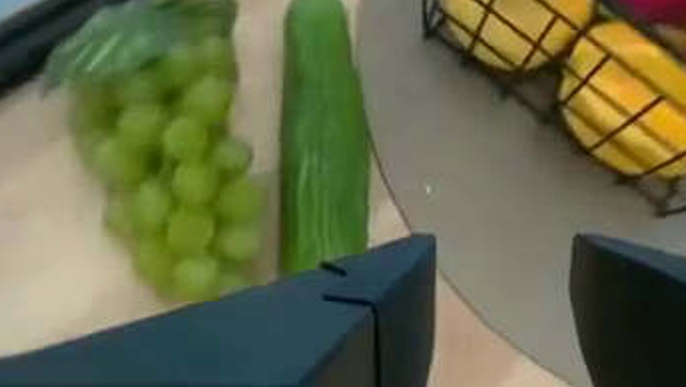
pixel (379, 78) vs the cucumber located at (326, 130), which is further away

Pixel (379, 78).

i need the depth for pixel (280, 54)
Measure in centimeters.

About 33.5 centimetres.

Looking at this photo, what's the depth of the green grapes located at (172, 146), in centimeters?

About 25.8 centimetres.

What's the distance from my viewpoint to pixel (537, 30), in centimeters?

About 29.1 centimetres.

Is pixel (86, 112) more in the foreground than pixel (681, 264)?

No.

